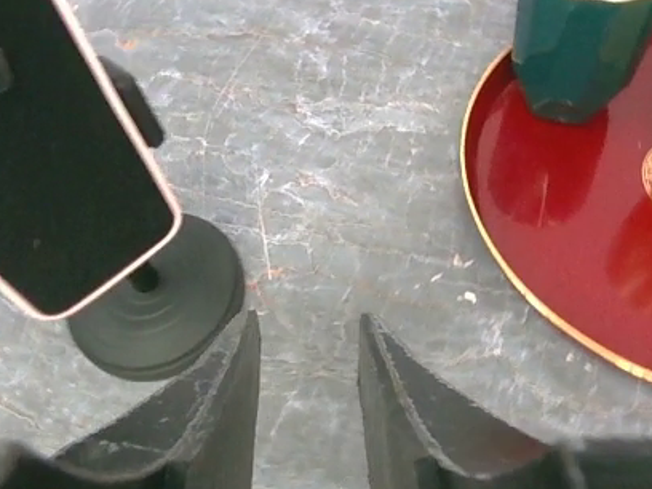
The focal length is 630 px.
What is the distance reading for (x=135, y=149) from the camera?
9.13 inches

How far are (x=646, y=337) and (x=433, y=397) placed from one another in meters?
0.300

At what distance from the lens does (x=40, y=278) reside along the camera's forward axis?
23.9 centimetres

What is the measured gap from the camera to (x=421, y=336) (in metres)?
0.364

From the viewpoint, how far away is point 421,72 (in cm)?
46.9

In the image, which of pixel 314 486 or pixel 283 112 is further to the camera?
pixel 283 112

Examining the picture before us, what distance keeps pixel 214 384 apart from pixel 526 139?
368 millimetres

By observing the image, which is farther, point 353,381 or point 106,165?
point 353,381

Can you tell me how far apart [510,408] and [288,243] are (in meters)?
0.167

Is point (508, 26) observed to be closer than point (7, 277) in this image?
No

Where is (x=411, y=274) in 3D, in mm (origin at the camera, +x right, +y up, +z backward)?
(52, -18, -386)

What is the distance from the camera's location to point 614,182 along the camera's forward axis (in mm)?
400

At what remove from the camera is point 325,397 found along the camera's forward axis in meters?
0.352

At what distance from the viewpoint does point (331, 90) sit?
0.469 metres

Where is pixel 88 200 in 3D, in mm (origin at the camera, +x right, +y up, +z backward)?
(-89, 16, -232)

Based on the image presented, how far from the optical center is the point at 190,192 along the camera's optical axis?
43.4 centimetres

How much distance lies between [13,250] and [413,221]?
0.249m
